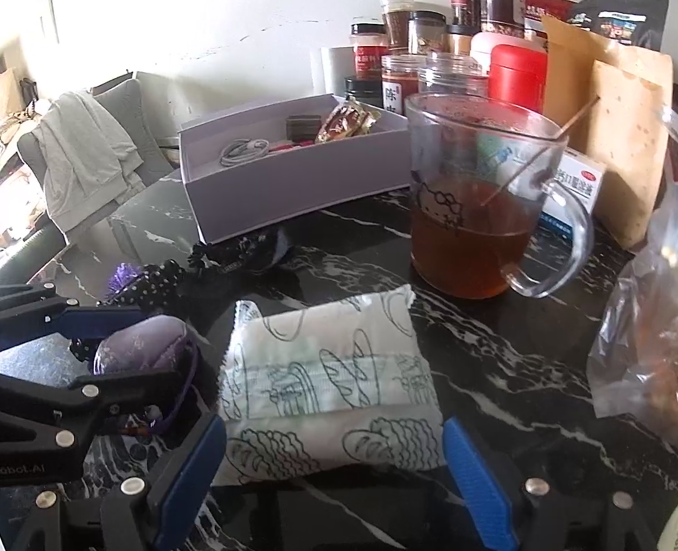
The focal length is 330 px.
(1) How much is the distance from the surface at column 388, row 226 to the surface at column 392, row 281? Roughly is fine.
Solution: 65 mm.
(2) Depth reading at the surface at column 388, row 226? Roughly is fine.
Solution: 265 mm.
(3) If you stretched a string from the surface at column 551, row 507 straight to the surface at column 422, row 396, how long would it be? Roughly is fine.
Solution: 67 mm.
